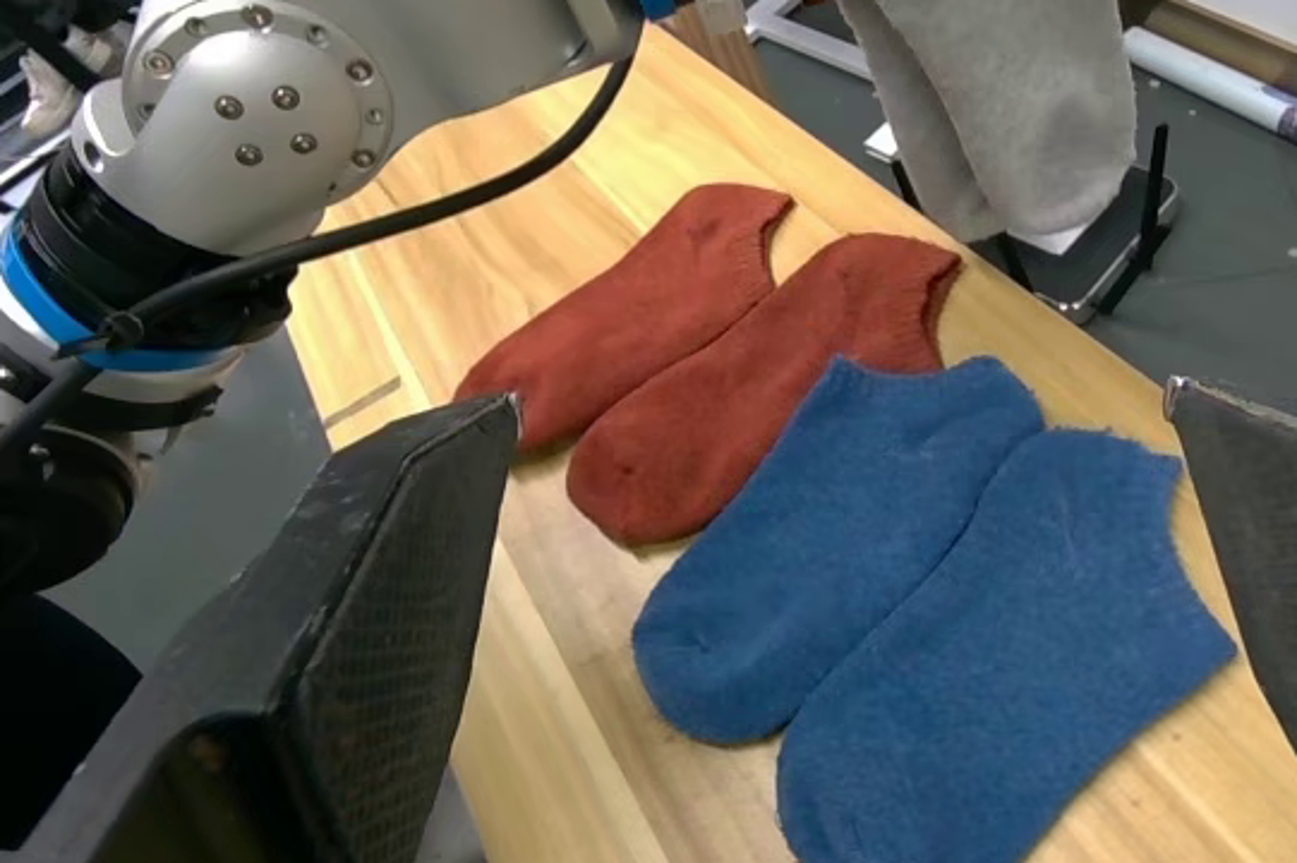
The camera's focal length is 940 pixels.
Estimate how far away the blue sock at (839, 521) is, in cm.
34.1
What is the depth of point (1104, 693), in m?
0.281
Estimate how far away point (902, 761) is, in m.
0.283
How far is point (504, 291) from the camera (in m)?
0.506
